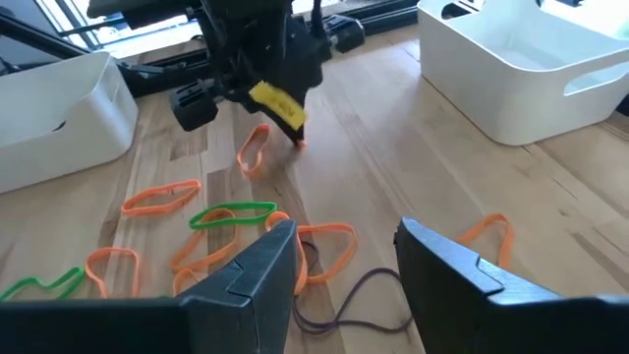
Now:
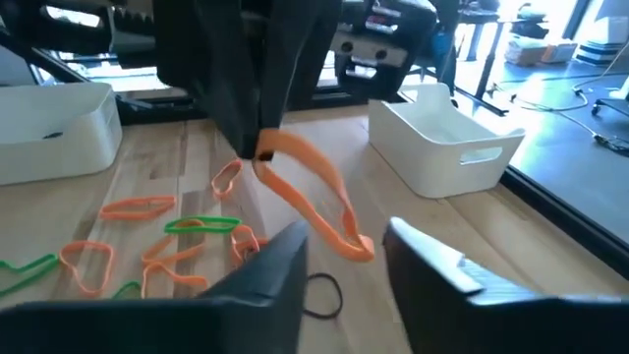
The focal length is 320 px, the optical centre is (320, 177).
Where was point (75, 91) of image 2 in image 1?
[74, 68]
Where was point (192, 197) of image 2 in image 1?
[218, 178]
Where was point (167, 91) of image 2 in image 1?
[179, 47]
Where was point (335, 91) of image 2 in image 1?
[371, 13]
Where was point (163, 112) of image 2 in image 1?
[176, 75]
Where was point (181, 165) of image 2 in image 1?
[203, 138]
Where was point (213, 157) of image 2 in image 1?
[237, 122]
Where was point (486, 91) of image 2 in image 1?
out of view
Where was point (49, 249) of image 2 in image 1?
[74, 261]
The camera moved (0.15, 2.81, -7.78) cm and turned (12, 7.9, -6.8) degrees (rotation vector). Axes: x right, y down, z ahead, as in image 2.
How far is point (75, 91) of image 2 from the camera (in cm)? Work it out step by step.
Same point in image 1: (74, 68)
Lens distortion: small
With the camera's turn undone = (74, 68) rotated by (-12, -7.9, 6.8) degrees = (26, 98)
Disparity in x = 26 − 75 = -49 px
Pixels from centre = 26 − 320 = -294 px
Depth = (focal length × move right − pixels from centre × move ahead) ÷ disparity = (320 × 0.15 − (-294) × (-7.78)) ÷ (-49) = (48 − 2287.32) ÷ (-49) = -2239.32 ÷ (-49) = 45.7 cm
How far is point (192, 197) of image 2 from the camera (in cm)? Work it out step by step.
Same point in image 1: (218, 178)
Lens distortion: small
With the camera's turn undone = (218, 178) rotated by (-12, -7.9, 6.8) degrees = (161, 232)
Disparity in y = 232 − 197 = 35 px
Pixels from centre = 232 − 177 = 55 px
Depth = (focal length × move down − pixels from centre × move ahead) ÷ disparity = (320 × 2.81 − 55 × (-7.78)) ÷ 35 = (899.2 − (-427.9)) ÷ 35 = 1327.1 ÷ 35 = 37.9 cm
